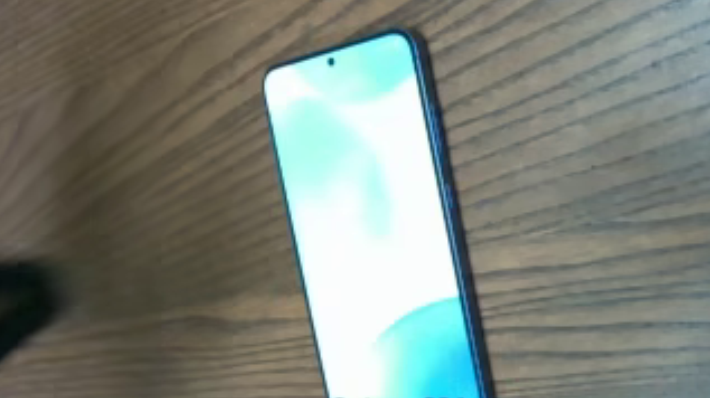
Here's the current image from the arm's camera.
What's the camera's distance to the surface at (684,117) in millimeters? 221
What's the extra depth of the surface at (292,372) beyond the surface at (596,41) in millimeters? 97
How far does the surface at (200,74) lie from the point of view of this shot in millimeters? 335
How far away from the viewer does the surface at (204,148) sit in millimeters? 340
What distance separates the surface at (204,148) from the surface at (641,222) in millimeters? 197
